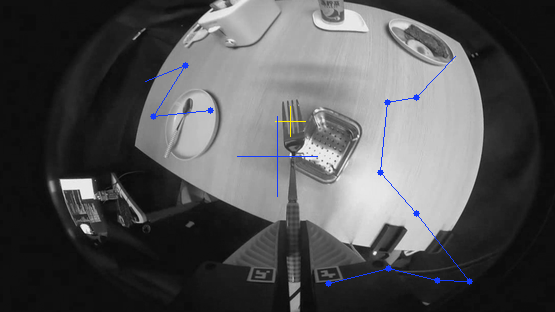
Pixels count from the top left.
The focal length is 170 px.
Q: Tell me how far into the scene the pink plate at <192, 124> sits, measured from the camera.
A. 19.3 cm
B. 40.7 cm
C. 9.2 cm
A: B. 40.7 cm
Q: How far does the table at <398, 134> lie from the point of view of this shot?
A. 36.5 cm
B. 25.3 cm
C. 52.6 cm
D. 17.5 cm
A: B. 25.3 cm
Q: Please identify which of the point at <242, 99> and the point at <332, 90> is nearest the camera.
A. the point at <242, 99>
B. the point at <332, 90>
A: B. the point at <332, 90>
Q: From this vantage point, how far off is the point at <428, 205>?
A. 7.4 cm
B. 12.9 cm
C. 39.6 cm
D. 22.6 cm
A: D. 22.6 cm
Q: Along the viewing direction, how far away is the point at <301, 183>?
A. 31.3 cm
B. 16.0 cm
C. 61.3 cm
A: A. 31.3 cm
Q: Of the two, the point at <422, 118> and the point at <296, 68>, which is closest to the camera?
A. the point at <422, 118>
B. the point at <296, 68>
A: A. the point at <422, 118>
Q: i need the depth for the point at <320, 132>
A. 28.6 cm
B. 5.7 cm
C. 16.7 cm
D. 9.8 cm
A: A. 28.6 cm
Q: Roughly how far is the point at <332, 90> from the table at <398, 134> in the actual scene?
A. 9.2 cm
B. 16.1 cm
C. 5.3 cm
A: B. 16.1 cm
